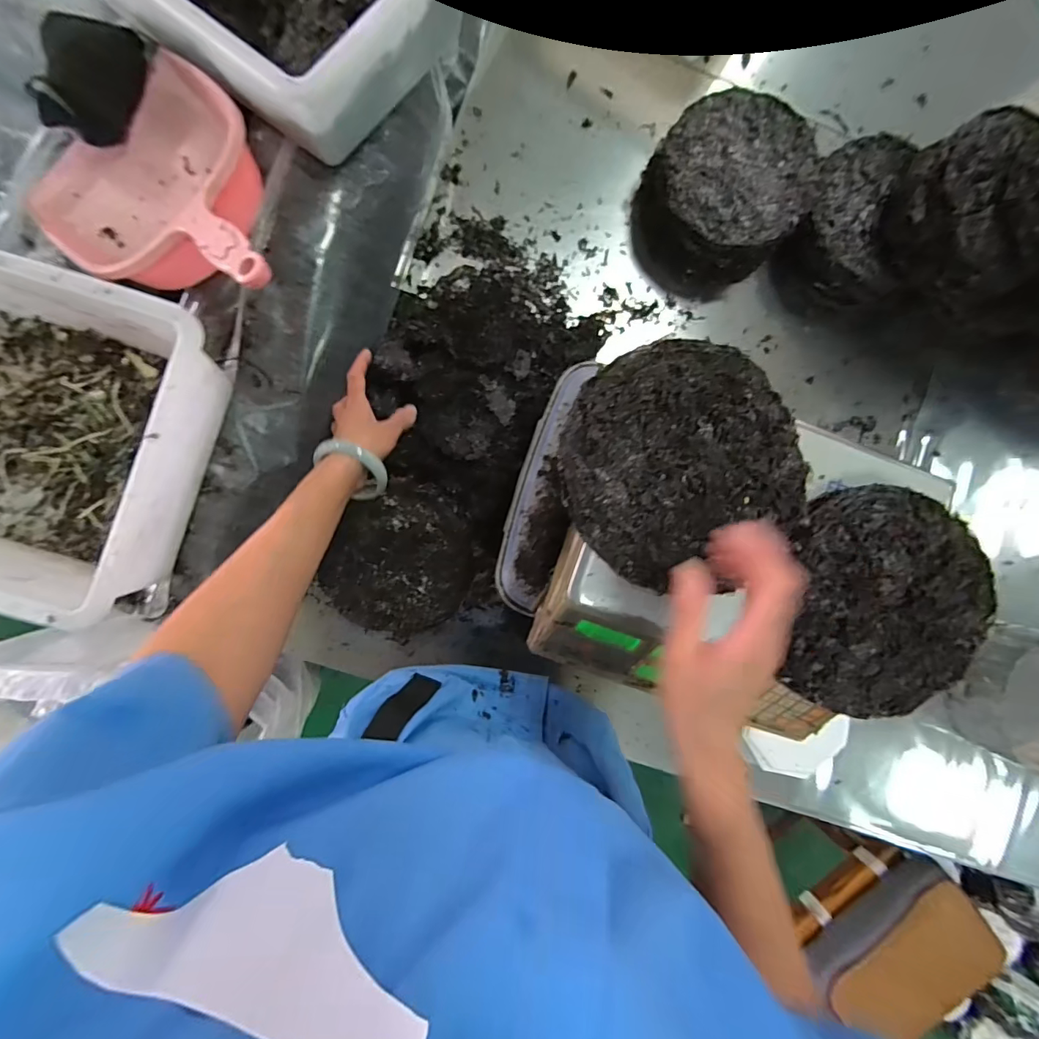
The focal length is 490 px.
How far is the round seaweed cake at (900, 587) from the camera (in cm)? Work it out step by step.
Endpoints: (880, 484), (880, 718)
Actual size ≈ 20.8 cm
Size in pixels = 718 − 484 = 234 px
Depth = focal length × actual size / size in pixels = 490 × 20.8 / 234 = 43.6 cm
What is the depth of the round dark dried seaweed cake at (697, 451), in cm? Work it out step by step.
Endpoints: (570, 520), (791, 413)
Actual size ≈ 20.1 cm
Size in pixels = √((791 − 570)² + (520 − 413)²) = 246 px
Depth = focal length × actual size / size in pixels = 490 × 20.1 / 246 = 40.0 cm
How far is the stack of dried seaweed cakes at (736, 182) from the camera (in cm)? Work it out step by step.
Endpoints: (791, 106), (651, 283)
Actual size ≈ 30.7 cm
Size in pixels = √((791 − 651)² + (283 − 106)²) = 226 px
Depth = focal length × actual size / size in pixels = 490 × 30.7 / 226 = 66.6 cm
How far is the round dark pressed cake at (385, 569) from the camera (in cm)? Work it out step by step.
Endpoints: (436, 488), (365, 629)
Actual size ≈ 21.6 cm
Size in pixels = √((436 − 365)² + (629 − 488)²) = 158 px
Depth = focal length × actual size / size in pixels = 490 × 21.6 / 158 = 67.0 cm
